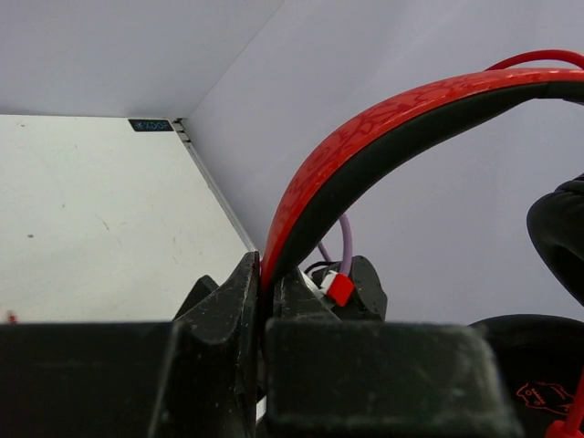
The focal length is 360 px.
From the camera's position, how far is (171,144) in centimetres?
81.6

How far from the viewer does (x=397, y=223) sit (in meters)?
0.703

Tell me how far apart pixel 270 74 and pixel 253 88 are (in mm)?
53

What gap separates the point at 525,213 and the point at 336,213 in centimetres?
61.3

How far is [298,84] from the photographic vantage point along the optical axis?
0.743 meters

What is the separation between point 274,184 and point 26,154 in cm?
46.7

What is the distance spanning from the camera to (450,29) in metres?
0.591

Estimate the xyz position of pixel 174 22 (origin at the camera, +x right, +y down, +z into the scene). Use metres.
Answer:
(-0.189, -0.343, 0.608)

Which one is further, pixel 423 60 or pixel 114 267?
pixel 423 60

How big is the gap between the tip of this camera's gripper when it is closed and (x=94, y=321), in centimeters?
47.3

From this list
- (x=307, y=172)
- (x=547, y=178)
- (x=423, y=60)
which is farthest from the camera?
(x=423, y=60)

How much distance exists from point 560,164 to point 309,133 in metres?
0.440

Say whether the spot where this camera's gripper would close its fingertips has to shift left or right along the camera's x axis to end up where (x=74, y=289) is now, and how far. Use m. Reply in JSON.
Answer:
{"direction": "left", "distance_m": 0.301}

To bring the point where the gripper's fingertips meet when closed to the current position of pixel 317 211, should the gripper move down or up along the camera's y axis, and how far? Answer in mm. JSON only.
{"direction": "up", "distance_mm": 20}

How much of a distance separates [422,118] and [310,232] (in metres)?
0.045

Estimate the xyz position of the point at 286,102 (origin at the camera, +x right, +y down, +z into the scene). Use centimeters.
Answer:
(0.4, -25.6, 76.5)

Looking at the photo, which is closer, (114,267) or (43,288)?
(43,288)

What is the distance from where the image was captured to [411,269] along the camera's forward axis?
70.8cm

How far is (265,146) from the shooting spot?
2.673 ft

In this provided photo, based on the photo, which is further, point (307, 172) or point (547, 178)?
point (547, 178)

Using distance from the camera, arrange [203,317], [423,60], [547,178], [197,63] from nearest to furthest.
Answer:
[203,317] → [547,178] → [423,60] → [197,63]

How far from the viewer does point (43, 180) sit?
563 millimetres

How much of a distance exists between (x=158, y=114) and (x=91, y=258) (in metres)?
0.405

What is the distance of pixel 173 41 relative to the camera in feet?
2.119

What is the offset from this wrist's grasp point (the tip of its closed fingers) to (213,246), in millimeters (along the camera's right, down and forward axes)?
(-145, 34, 599)

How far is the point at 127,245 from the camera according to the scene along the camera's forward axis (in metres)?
0.611

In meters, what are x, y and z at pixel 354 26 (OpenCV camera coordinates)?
(0.130, -0.367, 0.664)
